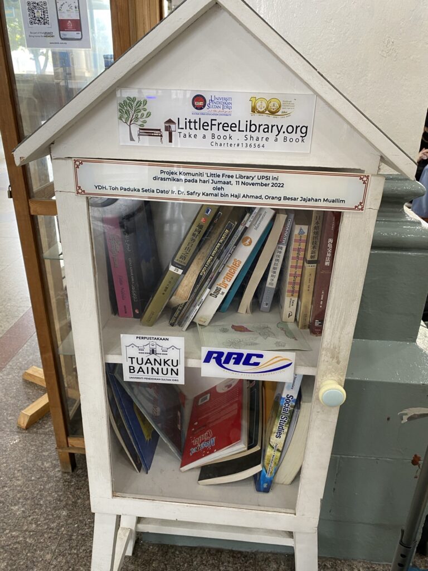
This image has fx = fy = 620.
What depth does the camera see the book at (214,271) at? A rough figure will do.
106 centimeters
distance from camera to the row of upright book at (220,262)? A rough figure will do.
106 centimeters
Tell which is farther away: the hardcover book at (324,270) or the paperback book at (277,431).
the paperback book
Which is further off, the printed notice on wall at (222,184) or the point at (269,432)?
the point at (269,432)
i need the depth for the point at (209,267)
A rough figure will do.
106 centimeters
